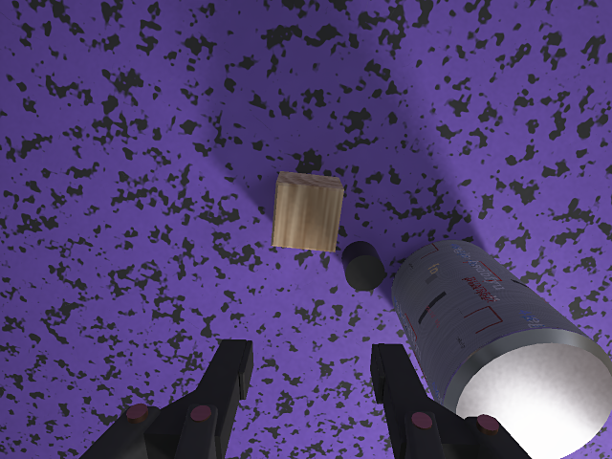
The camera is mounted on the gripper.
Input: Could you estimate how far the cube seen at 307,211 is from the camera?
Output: 8.0 in
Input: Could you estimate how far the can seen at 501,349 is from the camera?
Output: 5.8 in
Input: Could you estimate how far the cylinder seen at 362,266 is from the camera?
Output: 9.0 in
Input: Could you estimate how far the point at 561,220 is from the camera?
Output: 9.6 in
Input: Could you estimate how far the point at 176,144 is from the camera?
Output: 9.0 in
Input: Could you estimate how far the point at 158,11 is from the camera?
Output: 8.1 in
